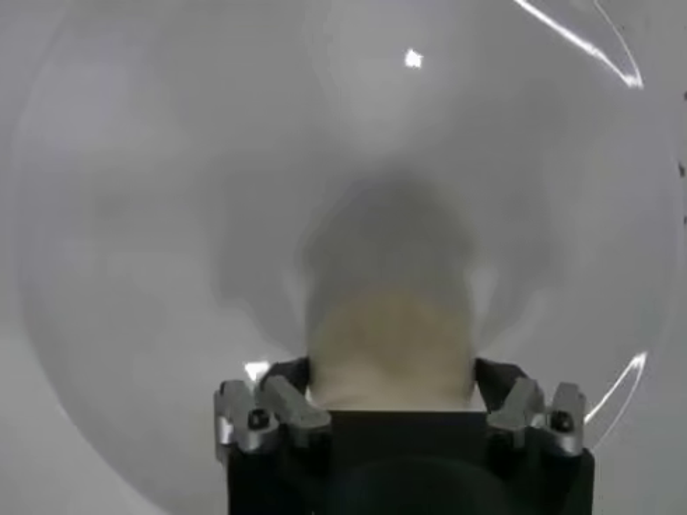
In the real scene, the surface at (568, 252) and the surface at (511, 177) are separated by 52 mm, point to point.
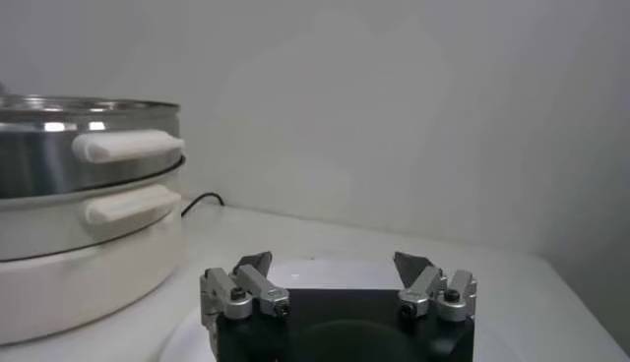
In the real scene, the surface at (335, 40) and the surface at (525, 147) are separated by 352 mm, point to point.
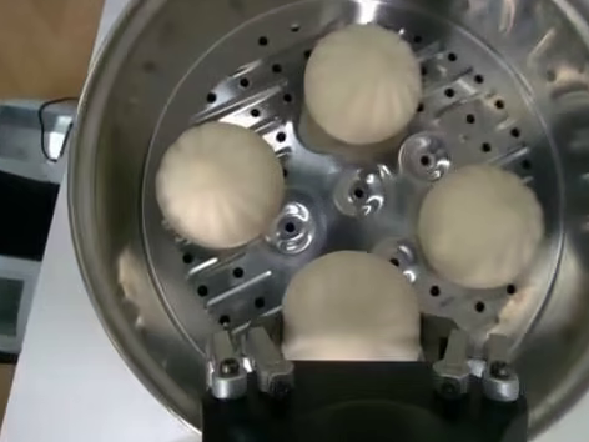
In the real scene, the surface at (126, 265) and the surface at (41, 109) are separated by 979 mm, point to point.
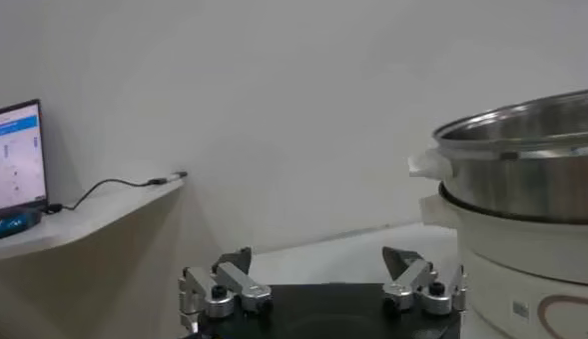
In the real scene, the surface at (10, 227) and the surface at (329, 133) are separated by 559 mm, point to point.
